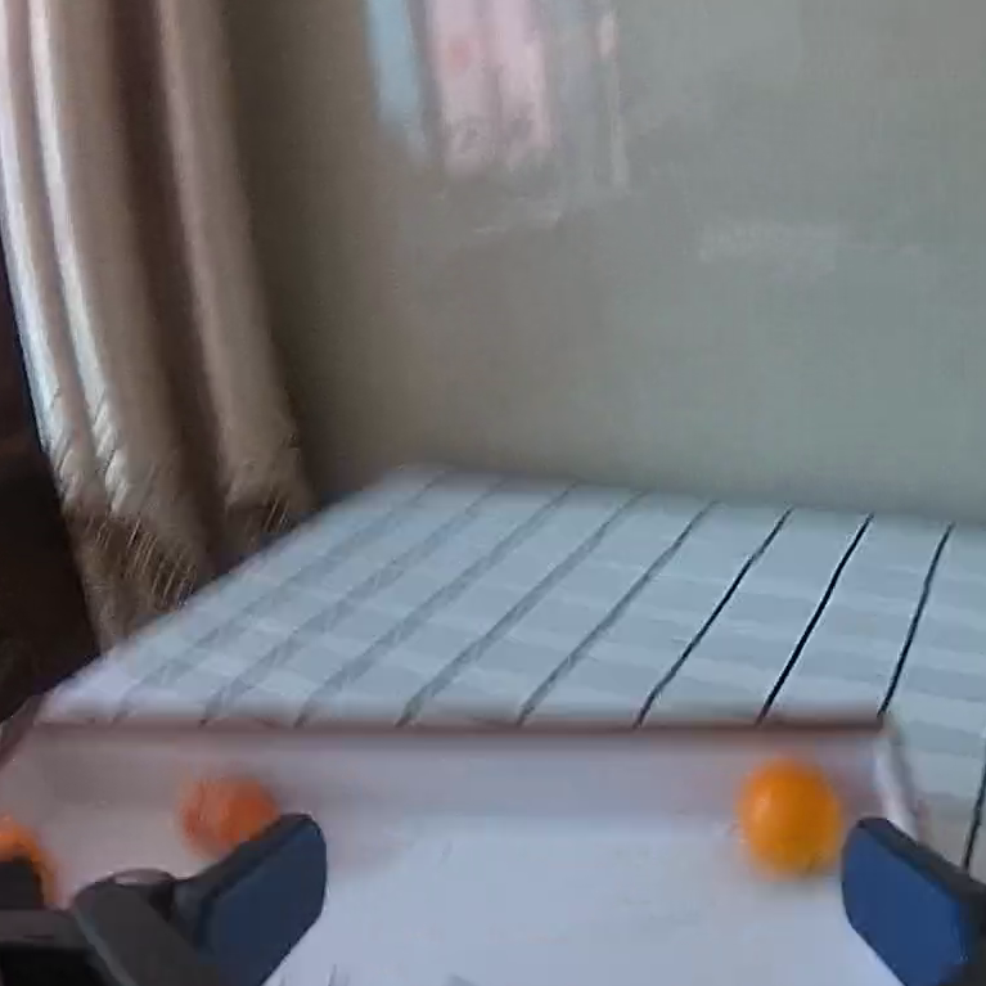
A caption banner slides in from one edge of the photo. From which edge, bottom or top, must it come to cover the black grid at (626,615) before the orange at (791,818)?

top

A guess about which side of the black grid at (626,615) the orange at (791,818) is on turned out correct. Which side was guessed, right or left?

right

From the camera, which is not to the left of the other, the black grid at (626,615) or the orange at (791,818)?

the orange

